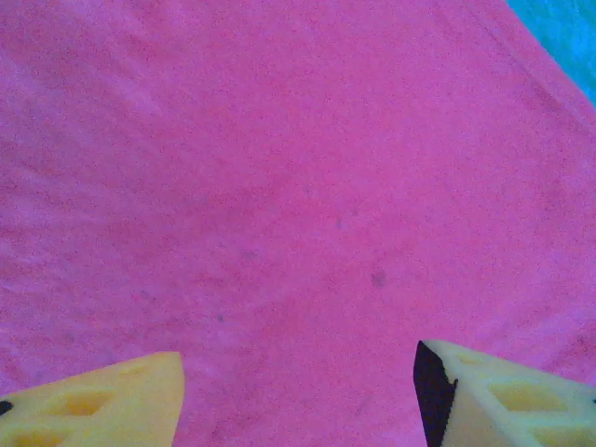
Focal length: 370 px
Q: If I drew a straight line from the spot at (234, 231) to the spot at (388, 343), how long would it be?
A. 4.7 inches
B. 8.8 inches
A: A. 4.7 inches
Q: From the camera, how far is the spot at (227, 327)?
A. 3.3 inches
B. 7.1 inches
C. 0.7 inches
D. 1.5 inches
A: B. 7.1 inches
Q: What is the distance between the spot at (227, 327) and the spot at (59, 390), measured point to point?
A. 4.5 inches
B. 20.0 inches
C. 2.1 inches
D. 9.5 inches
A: A. 4.5 inches
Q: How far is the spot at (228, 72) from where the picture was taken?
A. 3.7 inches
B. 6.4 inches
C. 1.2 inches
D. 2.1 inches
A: B. 6.4 inches
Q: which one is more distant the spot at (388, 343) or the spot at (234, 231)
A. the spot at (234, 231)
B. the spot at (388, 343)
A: B. the spot at (388, 343)
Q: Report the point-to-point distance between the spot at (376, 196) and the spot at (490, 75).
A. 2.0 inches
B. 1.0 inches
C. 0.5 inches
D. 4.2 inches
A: D. 4.2 inches
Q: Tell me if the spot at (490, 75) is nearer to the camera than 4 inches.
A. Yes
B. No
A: B. No
